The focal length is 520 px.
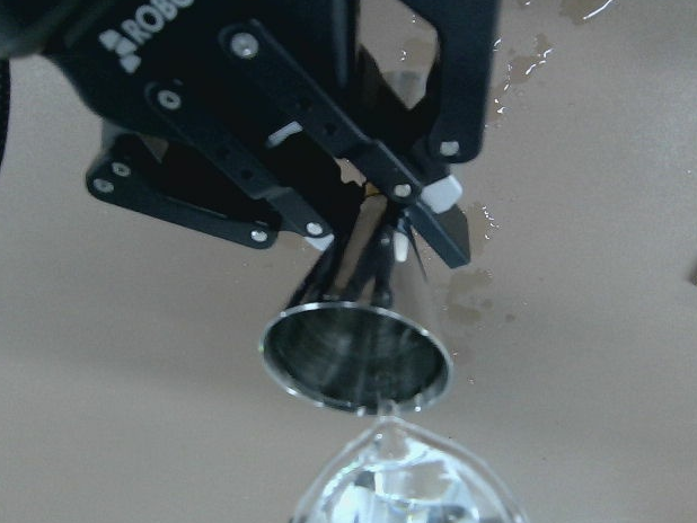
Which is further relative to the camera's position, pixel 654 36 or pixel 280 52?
pixel 654 36

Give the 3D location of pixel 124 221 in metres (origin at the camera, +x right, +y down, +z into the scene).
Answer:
(-0.167, -0.030, 0.390)

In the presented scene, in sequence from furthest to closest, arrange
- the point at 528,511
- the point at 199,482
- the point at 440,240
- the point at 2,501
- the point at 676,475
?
the point at 2,501 → the point at 199,482 → the point at 528,511 → the point at 676,475 → the point at 440,240

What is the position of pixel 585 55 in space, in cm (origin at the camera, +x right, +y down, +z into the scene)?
(13.2, -11.4, 28.7)

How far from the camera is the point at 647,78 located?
290 mm

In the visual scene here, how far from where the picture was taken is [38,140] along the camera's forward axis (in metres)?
0.358

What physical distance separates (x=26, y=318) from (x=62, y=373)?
0.235 ft

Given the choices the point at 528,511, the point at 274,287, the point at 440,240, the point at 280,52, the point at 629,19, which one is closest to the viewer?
the point at 280,52

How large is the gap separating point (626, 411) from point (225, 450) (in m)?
0.390

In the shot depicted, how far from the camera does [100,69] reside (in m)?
0.125

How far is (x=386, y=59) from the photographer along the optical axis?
11.82 inches

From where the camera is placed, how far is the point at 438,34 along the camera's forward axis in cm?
10.6

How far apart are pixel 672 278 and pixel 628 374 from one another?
0.099 metres

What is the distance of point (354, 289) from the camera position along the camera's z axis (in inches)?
4.56

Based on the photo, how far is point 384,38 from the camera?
11.57 inches

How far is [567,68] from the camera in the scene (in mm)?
292

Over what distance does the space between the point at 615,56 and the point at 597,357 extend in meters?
0.237

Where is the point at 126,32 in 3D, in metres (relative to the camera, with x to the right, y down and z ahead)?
(-0.050, -0.052, 0.117)

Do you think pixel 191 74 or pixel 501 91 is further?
pixel 501 91

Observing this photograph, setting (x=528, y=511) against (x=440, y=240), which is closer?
(x=440, y=240)

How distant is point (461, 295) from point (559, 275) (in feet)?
0.234

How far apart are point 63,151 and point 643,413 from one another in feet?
1.653

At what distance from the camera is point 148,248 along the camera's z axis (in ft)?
1.320
